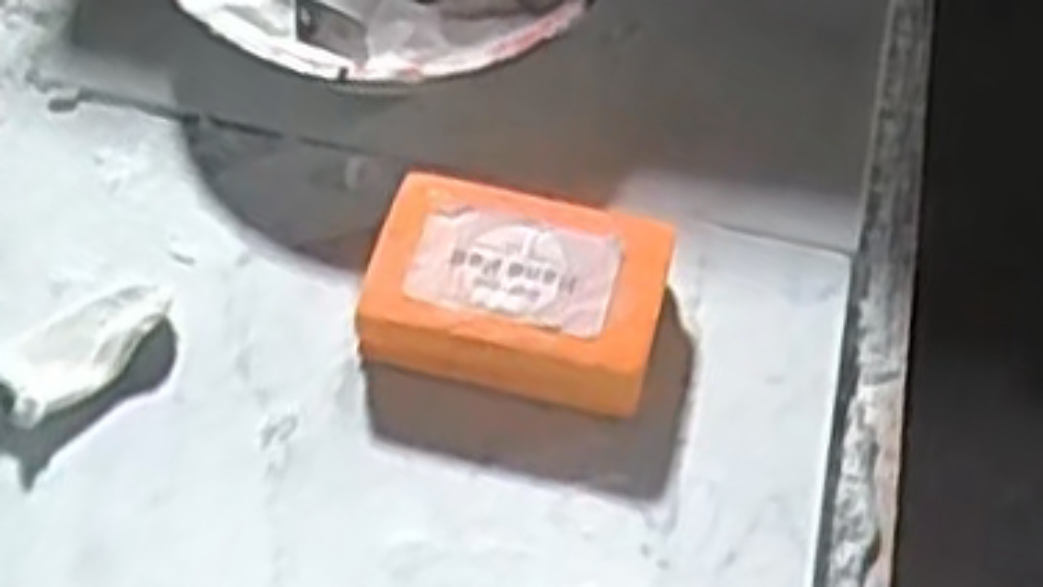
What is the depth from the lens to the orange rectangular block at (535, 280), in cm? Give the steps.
Edge pixels: (368, 259), (659, 325)
Actual size parallel to the image plane ≈ 9.7 cm
Size in the image = √((659 − 368)² + (325 − 259)²) = 298 px
Focal length ≈ 1700 px
Depth = focal length × actual size ÷ size in the image = 1700 × 9.7 ÷ 298 = 55.3 cm
